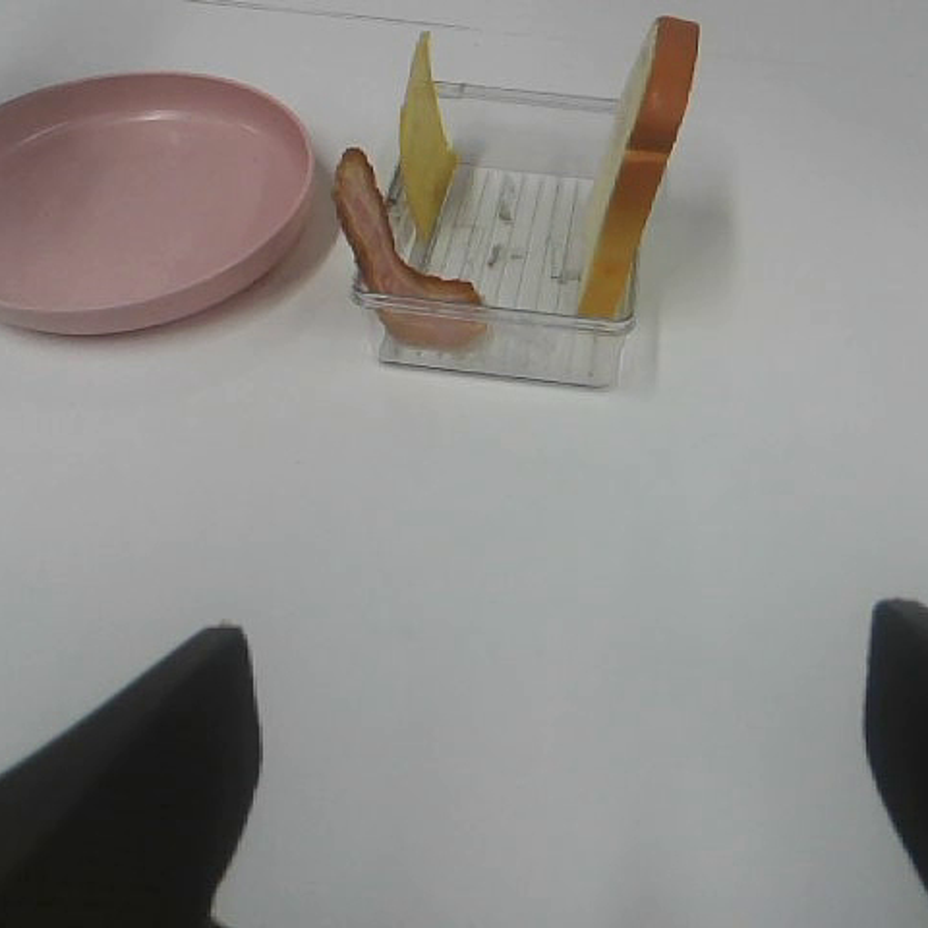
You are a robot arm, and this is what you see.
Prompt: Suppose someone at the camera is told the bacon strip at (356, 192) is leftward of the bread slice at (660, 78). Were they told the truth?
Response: yes

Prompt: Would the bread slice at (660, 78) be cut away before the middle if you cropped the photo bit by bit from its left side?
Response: no

